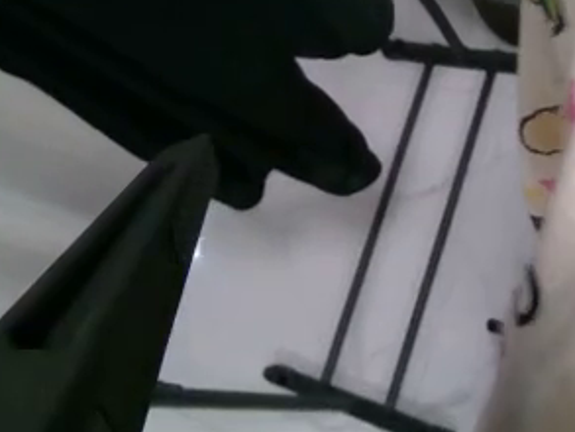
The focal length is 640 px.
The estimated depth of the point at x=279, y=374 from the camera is 1.30 metres.
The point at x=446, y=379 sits 1.13 metres from the camera.
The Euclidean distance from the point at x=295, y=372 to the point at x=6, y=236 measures 0.58 metres.
